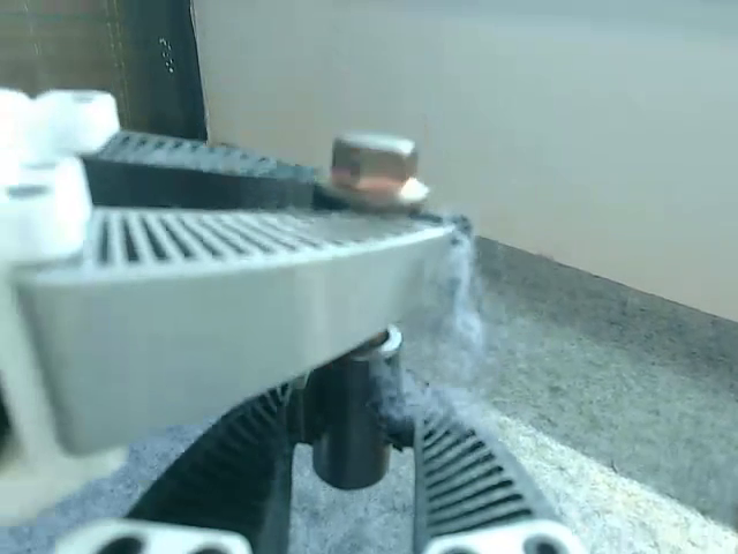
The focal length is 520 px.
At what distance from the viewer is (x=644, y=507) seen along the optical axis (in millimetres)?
274

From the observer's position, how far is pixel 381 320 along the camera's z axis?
0.263 ft

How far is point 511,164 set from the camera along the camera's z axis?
19.63 inches

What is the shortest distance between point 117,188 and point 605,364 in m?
0.358

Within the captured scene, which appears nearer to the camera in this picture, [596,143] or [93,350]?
[93,350]

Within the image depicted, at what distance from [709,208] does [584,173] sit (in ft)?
0.331

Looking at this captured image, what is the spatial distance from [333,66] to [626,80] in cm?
31.1

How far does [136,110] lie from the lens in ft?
2.374

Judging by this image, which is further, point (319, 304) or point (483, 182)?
point (483, 182)

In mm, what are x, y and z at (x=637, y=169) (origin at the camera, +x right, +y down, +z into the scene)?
(211, -90, 433)

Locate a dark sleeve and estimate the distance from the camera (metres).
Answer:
(347,433), 0.108 metres

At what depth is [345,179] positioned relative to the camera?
98mm

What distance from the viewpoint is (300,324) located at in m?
0.068

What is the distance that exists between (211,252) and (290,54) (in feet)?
2.018

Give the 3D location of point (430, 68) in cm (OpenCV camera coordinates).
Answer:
(4.8, -20.5, 51.1)

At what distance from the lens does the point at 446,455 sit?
0.301ft

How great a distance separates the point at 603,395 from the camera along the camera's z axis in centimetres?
34.6

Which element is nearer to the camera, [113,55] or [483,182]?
[483,182]
